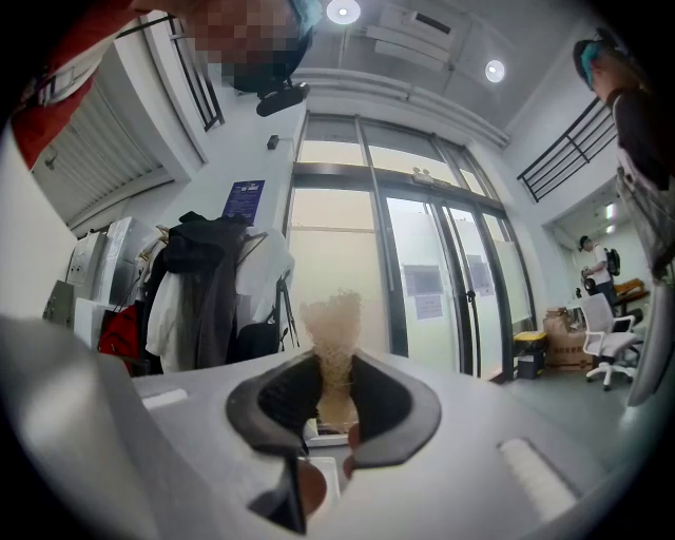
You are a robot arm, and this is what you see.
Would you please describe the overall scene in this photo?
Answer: This is a wide, fisheye view of an indoor workspace with white walls, a high ceiling and large glass doors. A dark gripper in the foreground is around a pale, fibrous object, and clothes hang on a rack to the left. People are visible near the top and on the right, along with an office chair and some boxes.
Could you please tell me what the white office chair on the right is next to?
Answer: Cardboard boxes
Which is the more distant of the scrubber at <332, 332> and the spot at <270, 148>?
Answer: the spot at <270, 148>
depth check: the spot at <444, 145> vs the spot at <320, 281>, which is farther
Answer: the spot at <444, 145>
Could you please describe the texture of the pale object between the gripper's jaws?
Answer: It looks rough and fibrous, with a frayed, mesh-like surface.
